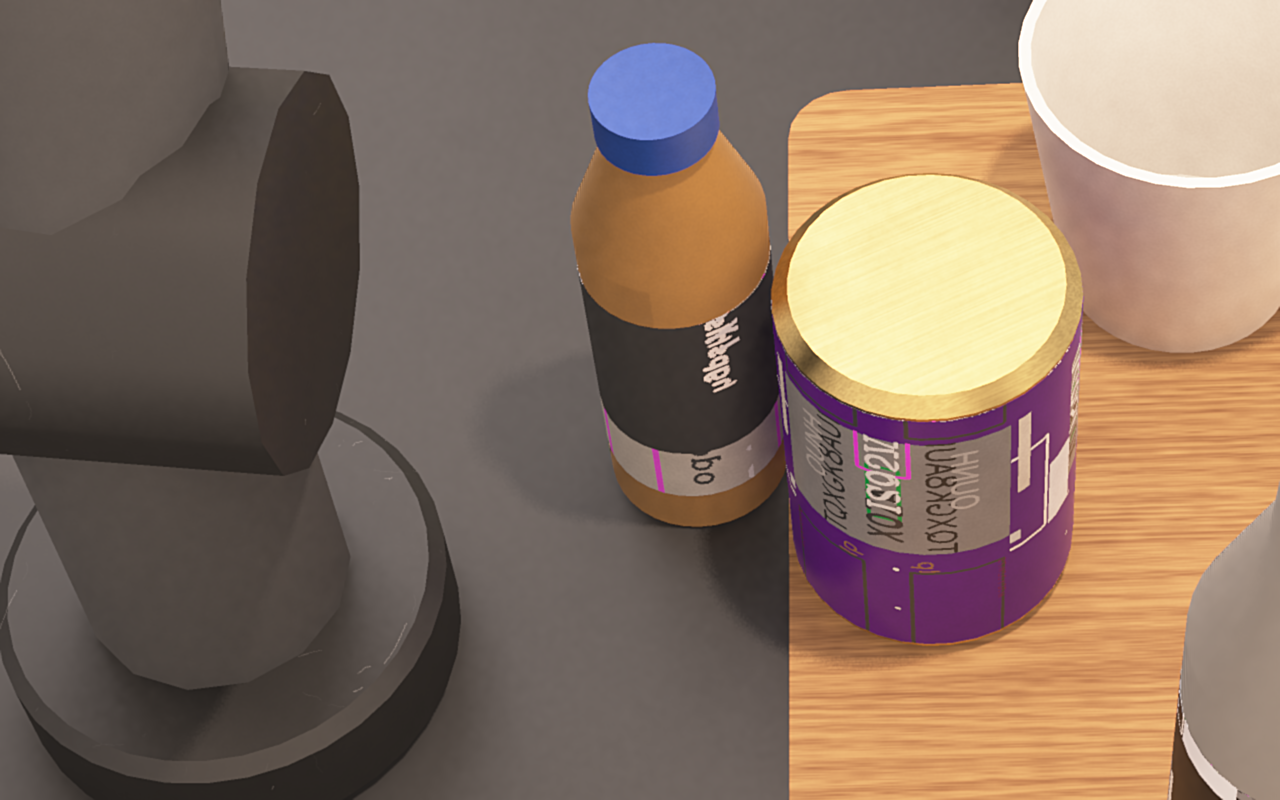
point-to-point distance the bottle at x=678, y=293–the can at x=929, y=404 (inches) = 2.8
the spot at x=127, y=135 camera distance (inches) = 24.3
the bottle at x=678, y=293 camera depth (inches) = 28.6
